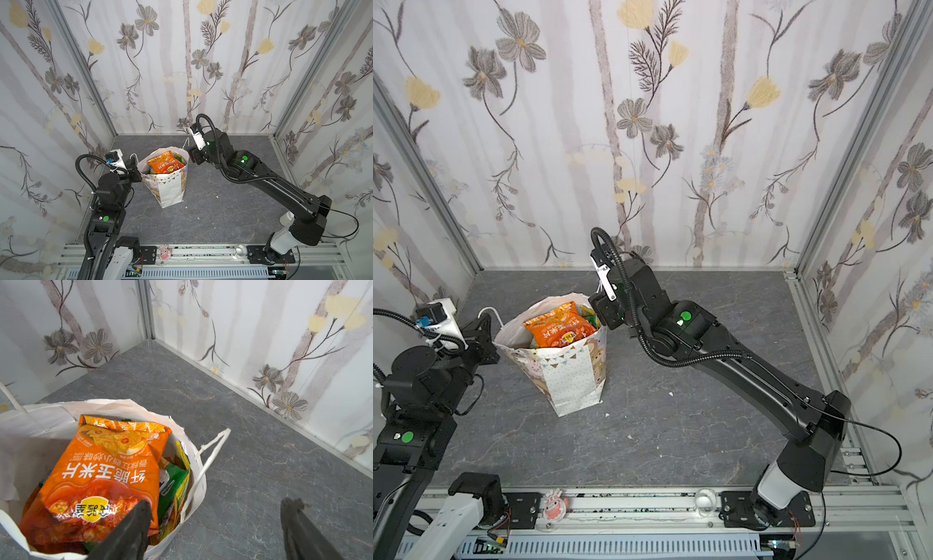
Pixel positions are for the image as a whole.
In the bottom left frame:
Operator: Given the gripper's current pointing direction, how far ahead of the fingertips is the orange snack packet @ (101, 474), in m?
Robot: 0.091
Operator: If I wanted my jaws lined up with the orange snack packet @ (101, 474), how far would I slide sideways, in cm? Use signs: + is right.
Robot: -12.1
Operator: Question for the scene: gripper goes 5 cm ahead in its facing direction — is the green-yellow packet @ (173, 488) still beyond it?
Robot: Yes.
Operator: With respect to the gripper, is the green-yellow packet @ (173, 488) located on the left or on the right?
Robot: left
